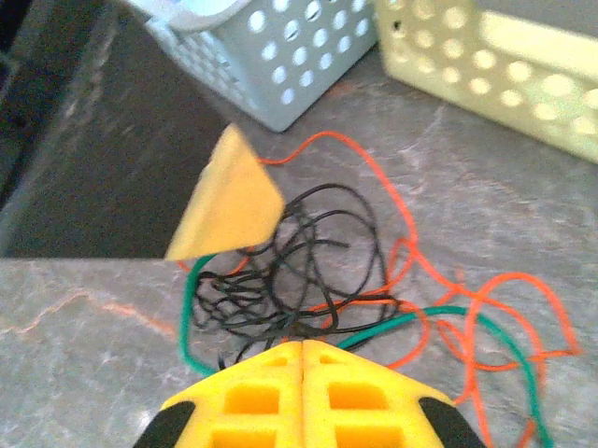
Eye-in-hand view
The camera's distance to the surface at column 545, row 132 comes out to 6.3 in.
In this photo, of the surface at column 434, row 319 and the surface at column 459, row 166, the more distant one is the surface at column 459, row 166.
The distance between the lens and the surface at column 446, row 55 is 6.4 in.
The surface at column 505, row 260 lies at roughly 6.0 in from the camera.
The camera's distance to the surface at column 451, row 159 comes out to 7.1 in.
